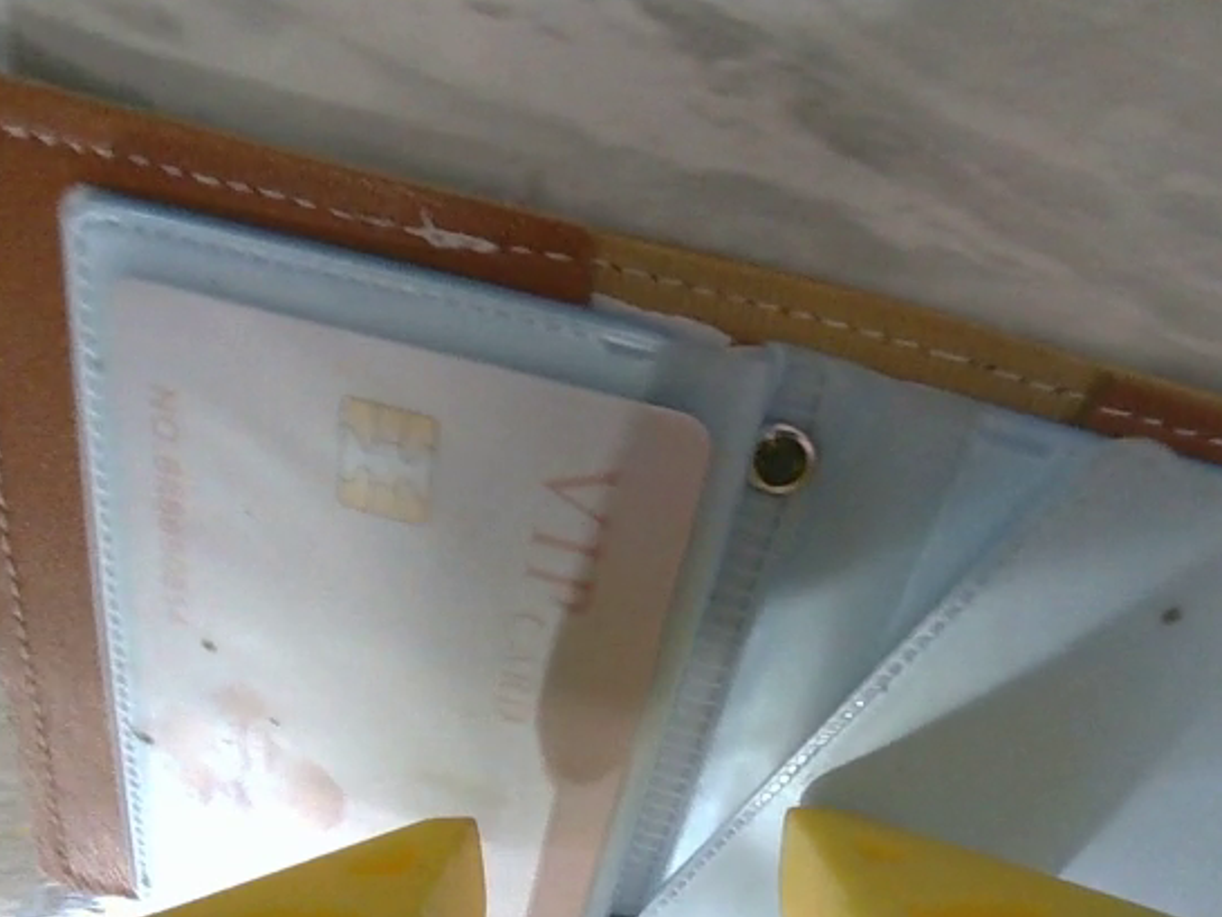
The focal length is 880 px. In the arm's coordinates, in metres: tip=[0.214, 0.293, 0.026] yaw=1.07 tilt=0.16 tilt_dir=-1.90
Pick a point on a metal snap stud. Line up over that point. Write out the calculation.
Metal snap stud: at (783, 460)
Spot straight below the gripper: (639, 826)
Offset right in the picture ~ 0.013 m
Offset up in the picture ~ 0.043 m
Picture right, in the arm's axes = (cos(yaw), sin(yaw)) = (cos(1.07), sin(1.07)) = (0.480, 0.877)
Picture up, in the arm's axes = (-sin(yaw), cos(yaw)) = (-0.877, 0.480)
Move = offset right * picture right + offset up * picture up = 0.013 * (0.480, 0.877) + 0.043 * (-0.877, 0.480) = (-0.031, 0.032) m
New position = tip + move = (0.214, 0.293) + (-0.031, 0.032) = (0.183, 0.325) m
Distance to move = sqrt((-0.031)**2 + 0.032**2) = 0.045 m
Already lined up (within 0.02 m)? 0.045 >= 0.02, so no
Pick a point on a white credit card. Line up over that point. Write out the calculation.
White credit card: at (389, 561)
Spot straight below the gripper: (639, 826)
Offset right in the picture ~ -0.024 m
Offset up in the picture ~ 0.033 m
Picture right, in the arm's axes = (cos(yaw), sin(yaw)) = (cos(1.07), sin(1.07)) = (0.480, 0.877)
Picture up, in the arm's axes = (-sin(yaw), cos(yaw)) = (-0.877, 0.480)
Move = offset right * picture right + offset up * picture up = -0.024 * (0.480, 0.877) + 0.033 * (-0.877, 0.480) = (-0.040, -0.005) m
New position = tip + move = (0.214, 0.293) + (-0.040, -0.005) = (0.174, 0.288) m
Distance to move = sqrt((-0.040)**2 + (-0.005)**2) = 0.040 m
Already lined up (within 0.02 m)? 0.040 >= 0.02, so no
